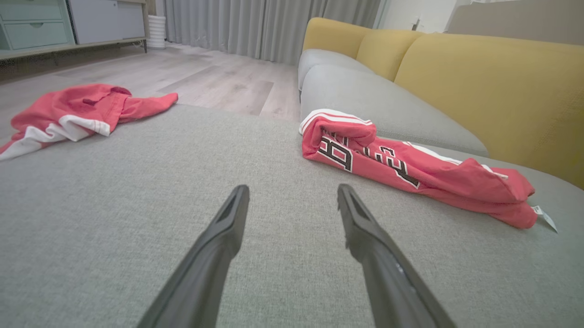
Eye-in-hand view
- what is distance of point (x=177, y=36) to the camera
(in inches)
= 129.6
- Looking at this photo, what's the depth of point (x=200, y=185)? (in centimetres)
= 23.6
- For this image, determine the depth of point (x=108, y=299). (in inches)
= 5.6
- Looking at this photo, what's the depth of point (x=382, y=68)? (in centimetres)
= 172.3
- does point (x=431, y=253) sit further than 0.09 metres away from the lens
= Yes
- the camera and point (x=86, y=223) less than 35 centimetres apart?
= Yes
